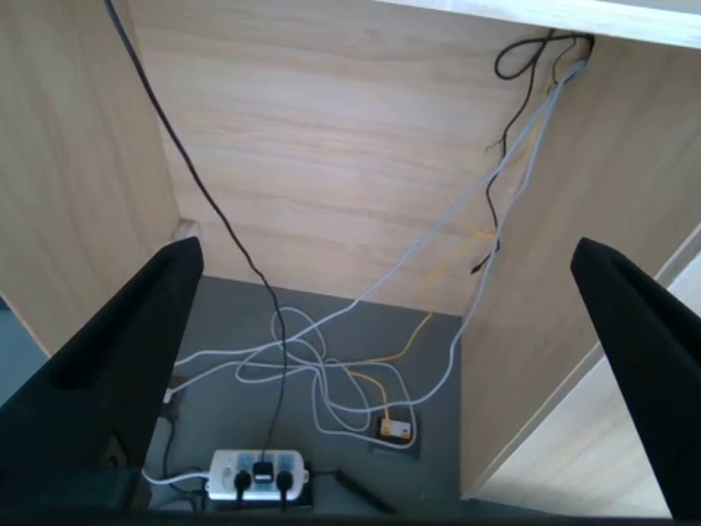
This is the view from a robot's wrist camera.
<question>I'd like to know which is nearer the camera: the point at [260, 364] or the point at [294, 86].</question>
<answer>The point at [294, 86].</answer>
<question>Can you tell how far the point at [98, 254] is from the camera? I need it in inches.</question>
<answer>38 inches.</answer>
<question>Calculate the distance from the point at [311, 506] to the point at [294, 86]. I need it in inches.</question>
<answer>30 inches.</answer>
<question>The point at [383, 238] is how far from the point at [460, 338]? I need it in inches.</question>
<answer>13 inches.</answer>
